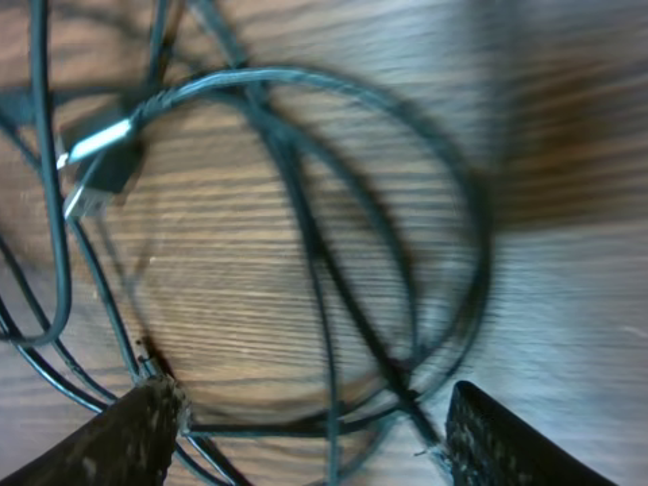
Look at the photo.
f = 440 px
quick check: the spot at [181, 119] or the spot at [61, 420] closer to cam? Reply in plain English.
In the depth comparison of the spot at [181, 119] and the spot at [61, 420], the closer one is the spot at [181, 119].
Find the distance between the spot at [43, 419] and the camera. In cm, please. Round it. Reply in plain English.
The z-distance from the camera to the spot at [43, 419] is 25 centimeters.
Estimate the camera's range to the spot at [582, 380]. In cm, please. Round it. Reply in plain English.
The image puts the spot at [582, 380] at a depth of 13 centimeters.
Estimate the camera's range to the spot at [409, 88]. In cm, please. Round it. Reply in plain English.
From where the picture was taken, the spot at [409, 88] is about 11 centimeters away.
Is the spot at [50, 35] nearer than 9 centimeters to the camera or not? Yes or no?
no
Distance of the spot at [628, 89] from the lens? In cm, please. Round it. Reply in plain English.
The estimated depth of the spot at [628, 89] from the camera is 10 centimeters.
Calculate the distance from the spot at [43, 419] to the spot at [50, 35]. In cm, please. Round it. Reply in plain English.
The vector from the spot at [43, 419] to the spot at [50, 35] has a length of 21 centimeters.
